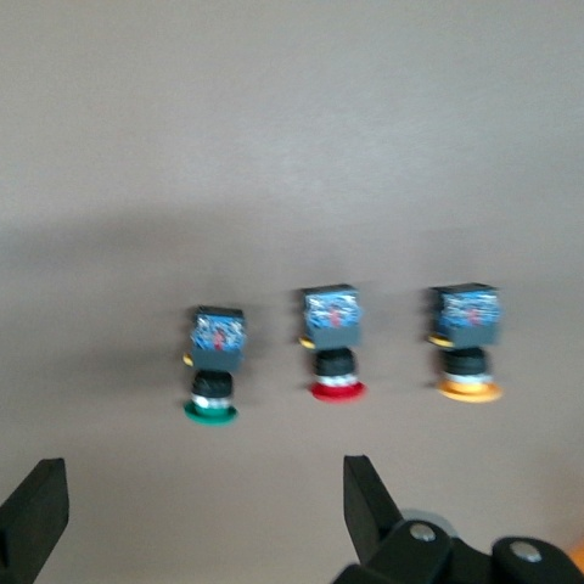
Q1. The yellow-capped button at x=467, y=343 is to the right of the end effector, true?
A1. yep

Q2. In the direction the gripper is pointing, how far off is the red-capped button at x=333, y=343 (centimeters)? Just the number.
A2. 14.7

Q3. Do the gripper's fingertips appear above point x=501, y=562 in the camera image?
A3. yep

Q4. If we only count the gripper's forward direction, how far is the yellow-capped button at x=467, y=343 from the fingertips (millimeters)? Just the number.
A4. 147

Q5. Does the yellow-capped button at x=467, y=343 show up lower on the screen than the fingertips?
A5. nope

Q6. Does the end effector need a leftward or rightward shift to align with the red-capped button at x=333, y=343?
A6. right

